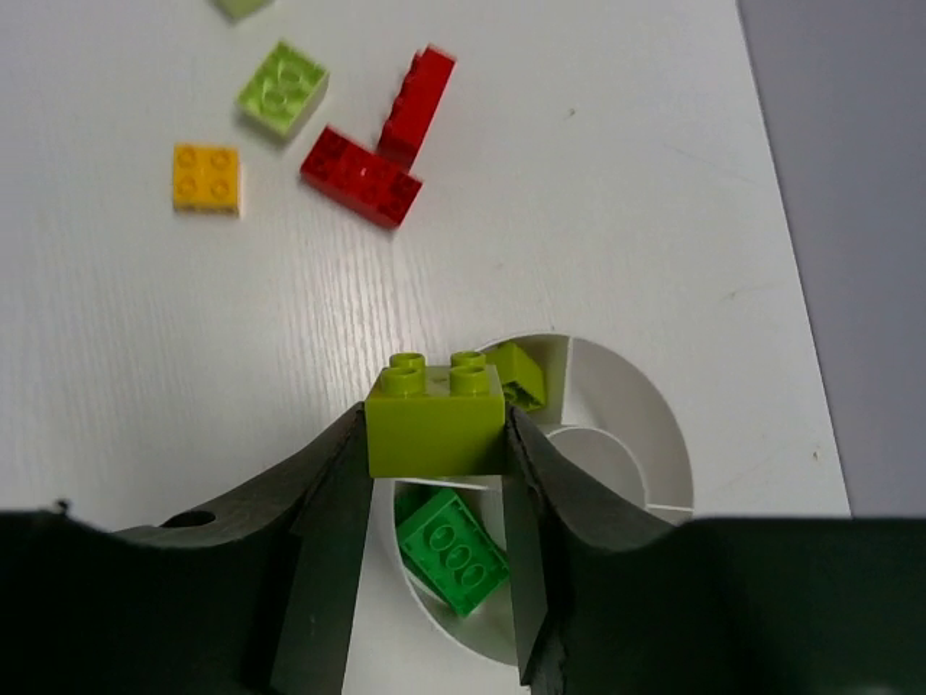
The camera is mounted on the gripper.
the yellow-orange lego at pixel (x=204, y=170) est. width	3.2 centimeters.
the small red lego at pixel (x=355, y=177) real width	3.4 centimeters.
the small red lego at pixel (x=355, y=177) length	6.2 centimeters.
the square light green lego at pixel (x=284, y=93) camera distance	31.5 centimeters.
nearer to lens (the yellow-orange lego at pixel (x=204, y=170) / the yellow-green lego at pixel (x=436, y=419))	The yellow-green lego.
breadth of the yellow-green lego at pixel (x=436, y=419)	3.1 centimeters.
